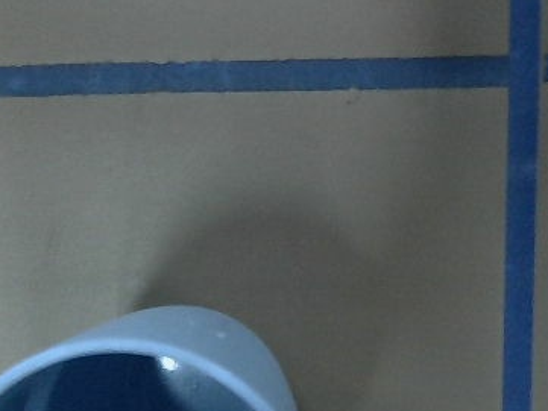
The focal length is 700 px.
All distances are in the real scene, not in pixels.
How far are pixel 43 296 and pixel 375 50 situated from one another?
141 mm

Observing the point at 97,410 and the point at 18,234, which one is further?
the point at 18,234

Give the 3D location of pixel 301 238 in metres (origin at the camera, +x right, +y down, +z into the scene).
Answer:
(0.009, 0.011, 0.241)

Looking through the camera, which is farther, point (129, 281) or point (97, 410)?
point (129, 281)

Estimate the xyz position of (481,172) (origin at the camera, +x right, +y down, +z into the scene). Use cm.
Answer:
(7.0, -1.1, 23.9)

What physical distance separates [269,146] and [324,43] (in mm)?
38

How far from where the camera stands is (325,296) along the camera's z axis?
0.24 metres

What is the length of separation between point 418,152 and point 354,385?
84 mm

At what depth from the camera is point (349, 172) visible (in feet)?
0.79

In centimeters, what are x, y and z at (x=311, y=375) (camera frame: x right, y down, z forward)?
(1.3, 5.9, 24.2)

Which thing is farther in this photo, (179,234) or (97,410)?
(179,234)

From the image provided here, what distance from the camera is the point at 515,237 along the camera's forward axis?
0.782 feet

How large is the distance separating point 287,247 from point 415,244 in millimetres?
44

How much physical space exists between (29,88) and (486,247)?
0.536 ft

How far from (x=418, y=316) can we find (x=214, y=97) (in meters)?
0.10

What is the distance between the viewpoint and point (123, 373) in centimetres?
23.4

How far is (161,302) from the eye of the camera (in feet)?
0.80

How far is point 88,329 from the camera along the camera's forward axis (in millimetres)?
241

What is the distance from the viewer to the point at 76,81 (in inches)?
9.46

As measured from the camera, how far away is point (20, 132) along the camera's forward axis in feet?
0.80

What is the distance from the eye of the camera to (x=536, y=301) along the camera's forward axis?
0.786ft
